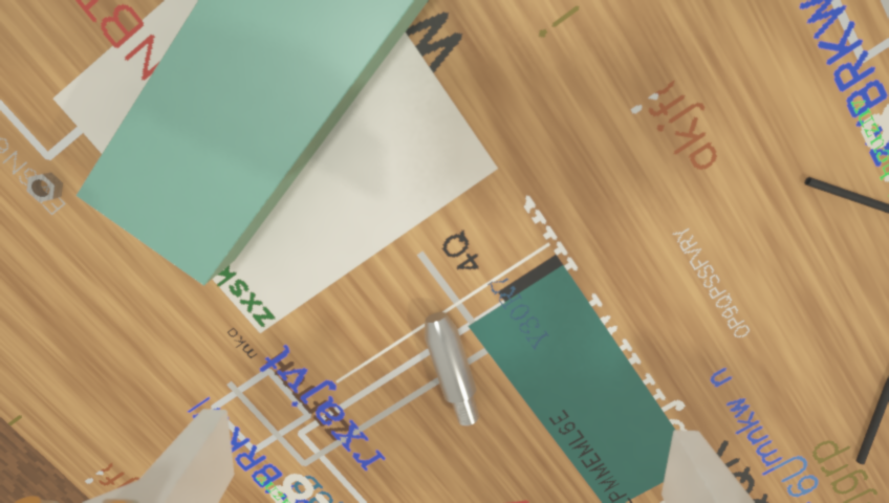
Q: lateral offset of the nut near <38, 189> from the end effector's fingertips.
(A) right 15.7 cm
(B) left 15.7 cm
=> B
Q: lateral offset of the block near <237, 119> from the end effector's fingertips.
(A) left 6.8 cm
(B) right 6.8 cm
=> A
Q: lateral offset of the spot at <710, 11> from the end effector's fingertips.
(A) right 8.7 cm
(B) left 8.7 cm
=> A
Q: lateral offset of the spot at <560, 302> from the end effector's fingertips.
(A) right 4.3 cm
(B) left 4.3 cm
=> A
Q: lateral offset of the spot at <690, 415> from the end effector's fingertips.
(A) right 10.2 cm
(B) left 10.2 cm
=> A
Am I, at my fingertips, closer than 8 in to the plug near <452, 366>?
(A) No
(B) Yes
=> B
